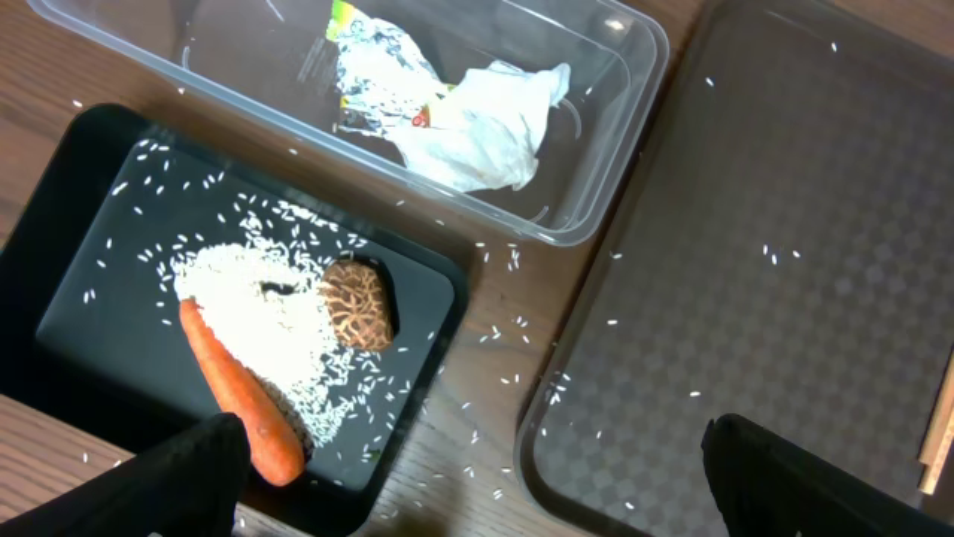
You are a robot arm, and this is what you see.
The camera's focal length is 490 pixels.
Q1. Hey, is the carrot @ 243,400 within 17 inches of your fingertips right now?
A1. yes

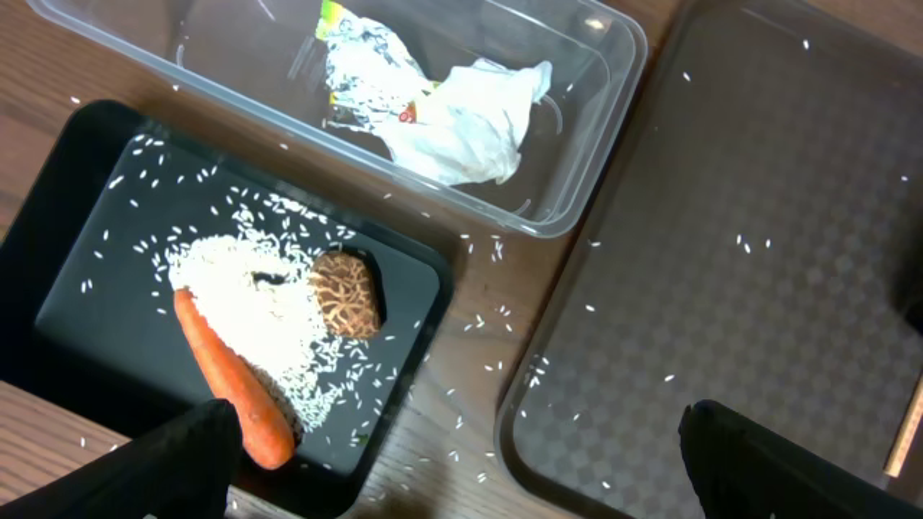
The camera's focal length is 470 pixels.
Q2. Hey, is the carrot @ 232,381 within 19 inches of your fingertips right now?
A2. yes

